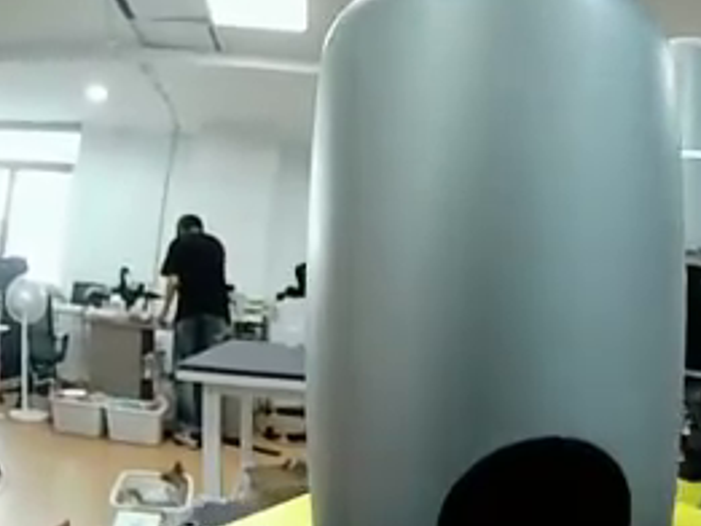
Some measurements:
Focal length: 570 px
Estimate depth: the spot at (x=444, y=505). 7 cm
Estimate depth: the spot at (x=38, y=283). 379 cm
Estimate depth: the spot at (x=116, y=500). 186 cm
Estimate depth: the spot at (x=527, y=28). 7 cm
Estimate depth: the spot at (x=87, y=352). 377 cm
